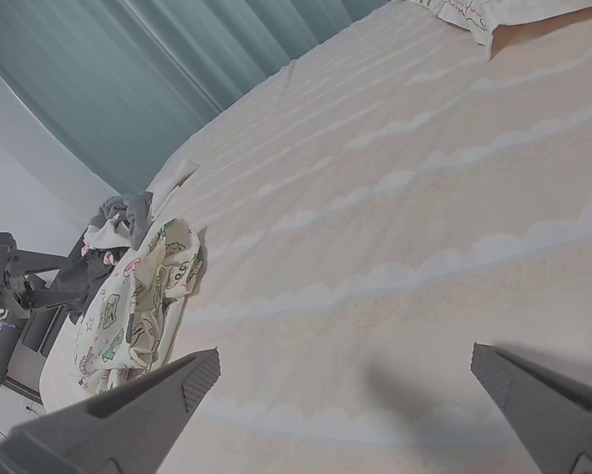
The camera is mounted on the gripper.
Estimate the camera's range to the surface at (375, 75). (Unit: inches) 13.2 in
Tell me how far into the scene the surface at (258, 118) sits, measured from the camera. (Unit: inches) 24.8 in
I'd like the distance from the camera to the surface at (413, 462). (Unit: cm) 8.3 cm
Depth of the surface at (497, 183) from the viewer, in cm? 12.4 cm
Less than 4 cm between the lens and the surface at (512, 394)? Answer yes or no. no
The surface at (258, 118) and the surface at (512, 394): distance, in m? 0.685 m
